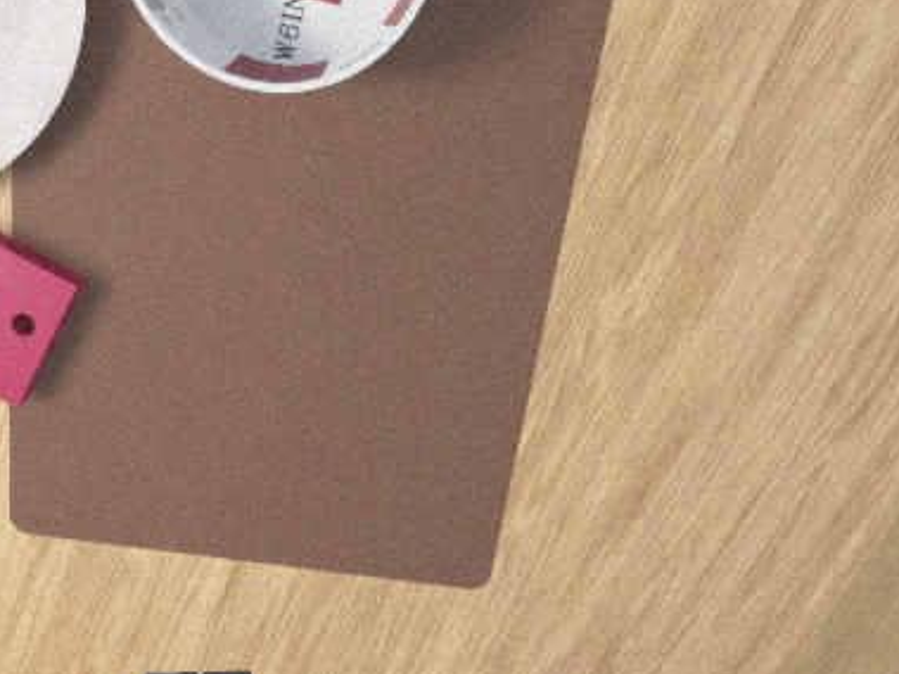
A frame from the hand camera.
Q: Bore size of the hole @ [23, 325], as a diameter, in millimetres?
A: 12
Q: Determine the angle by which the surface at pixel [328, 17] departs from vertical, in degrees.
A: 90
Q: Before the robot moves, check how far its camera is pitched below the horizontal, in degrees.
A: 70
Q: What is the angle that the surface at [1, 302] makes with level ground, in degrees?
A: 1
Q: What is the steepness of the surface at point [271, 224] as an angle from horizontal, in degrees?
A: 0
